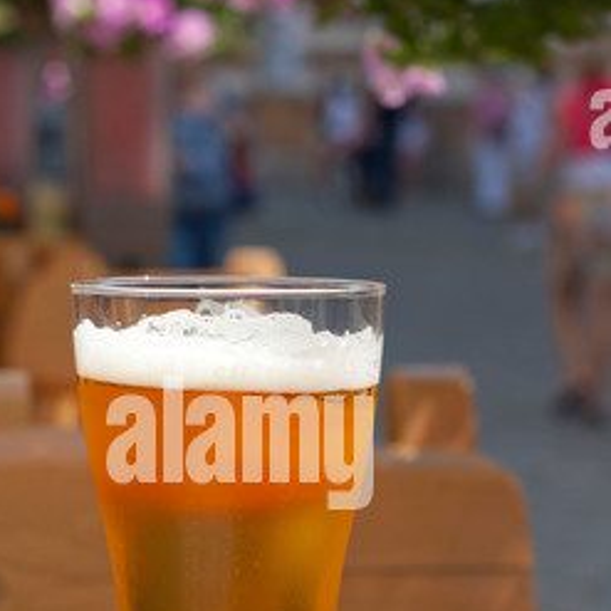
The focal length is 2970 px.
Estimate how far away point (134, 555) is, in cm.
79.8
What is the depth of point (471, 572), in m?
1.112
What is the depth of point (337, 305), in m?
0.781
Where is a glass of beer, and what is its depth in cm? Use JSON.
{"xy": [228, 592], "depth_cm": 78.4}
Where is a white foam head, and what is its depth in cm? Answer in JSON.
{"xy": [228, 352], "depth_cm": 77.3}
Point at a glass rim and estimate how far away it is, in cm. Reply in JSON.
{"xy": [228, 288], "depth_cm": 79.6}
